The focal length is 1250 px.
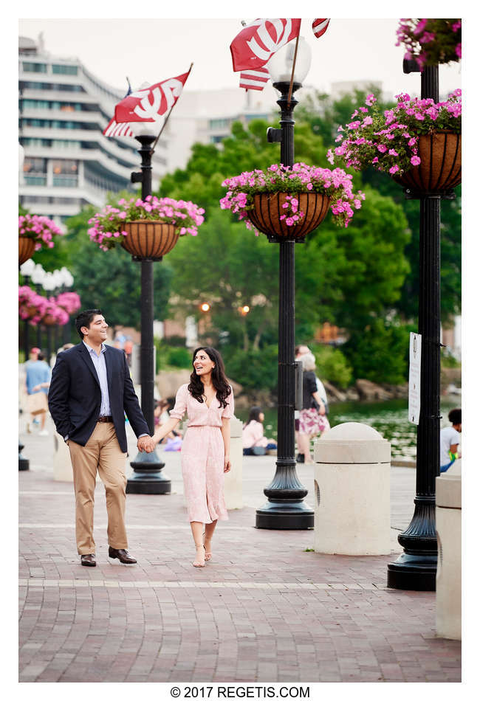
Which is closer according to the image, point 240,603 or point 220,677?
point 220,677

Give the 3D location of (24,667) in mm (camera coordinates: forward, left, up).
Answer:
(6379, 1104, -1621)

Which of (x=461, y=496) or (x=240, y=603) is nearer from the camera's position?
(x=461, y=496)

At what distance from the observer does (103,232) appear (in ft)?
53.3

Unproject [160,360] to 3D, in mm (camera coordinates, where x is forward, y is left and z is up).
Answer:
(62656, 3986, -501)

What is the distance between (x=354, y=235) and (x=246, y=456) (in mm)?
41611

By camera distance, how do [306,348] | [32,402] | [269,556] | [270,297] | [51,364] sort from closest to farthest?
[269,556] < [306,348] < [32,402] < [51,364] < [270,297]

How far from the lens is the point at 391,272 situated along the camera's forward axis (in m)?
64.2

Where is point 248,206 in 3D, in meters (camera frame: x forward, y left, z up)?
(11.99, -0.08, 1.39)

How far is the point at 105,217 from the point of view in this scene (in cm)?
1617

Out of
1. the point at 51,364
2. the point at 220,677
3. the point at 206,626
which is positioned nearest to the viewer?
the point at 220,677

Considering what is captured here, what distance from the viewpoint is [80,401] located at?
9.89 meters

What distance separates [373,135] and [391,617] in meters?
3.25

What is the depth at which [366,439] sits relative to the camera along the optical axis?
10797mm

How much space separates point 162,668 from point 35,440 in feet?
70.7

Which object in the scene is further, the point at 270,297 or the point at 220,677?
the point at 270,297

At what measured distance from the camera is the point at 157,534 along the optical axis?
39.3ft

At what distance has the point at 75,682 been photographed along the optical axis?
581cm

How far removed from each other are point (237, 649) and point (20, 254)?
10.1 metres

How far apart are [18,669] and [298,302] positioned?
56.8m

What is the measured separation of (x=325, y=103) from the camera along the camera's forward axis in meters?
69.6

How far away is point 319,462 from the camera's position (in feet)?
35.5

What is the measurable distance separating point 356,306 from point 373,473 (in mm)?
56725
